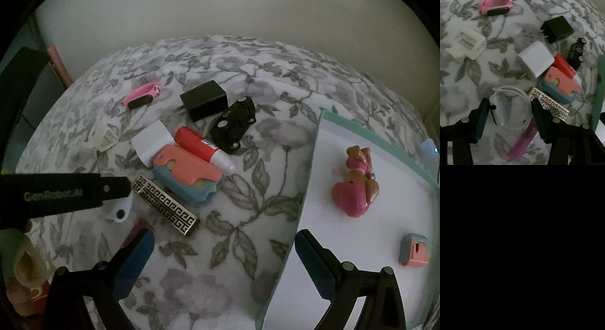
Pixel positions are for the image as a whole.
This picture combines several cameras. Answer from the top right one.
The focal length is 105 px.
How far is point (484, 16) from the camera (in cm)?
17.1
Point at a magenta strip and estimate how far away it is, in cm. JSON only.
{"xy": [523, 142], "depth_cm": 13.3}
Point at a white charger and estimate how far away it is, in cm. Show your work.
Location: (535, 58)
Opposite edges: (526, 48), (544, 71)
Apparent span = √((544 - 526)² + (71 - 48)²) = 29 px
True span ≈ 4.1 cm
Distance = focal length · true span / apparent span = 105 · 4.1 / 29 = 14.8 cm
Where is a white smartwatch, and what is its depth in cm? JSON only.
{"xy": [509, 108], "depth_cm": 14.8}
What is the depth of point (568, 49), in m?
0.185
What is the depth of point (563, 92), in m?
0.144
